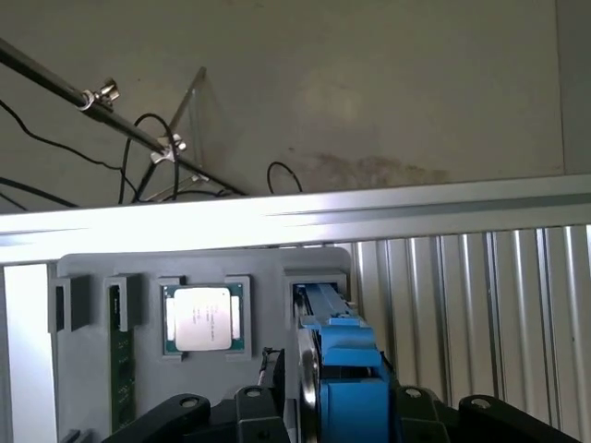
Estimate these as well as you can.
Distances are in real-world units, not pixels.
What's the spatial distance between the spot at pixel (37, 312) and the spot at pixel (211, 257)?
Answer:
Approximately 13 cm
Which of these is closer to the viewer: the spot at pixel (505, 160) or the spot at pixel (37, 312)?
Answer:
The spot at pixel (37, 312)
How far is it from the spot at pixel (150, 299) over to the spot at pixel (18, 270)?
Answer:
Approximately 10 cm
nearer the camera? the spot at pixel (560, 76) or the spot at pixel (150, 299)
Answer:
The spot at pixel (150, 299)
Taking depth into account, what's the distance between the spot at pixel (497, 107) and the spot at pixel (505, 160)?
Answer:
Approximately 17 cm
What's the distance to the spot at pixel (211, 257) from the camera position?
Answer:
Approximately 26 cm
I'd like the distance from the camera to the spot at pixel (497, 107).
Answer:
Approximately 114 cm
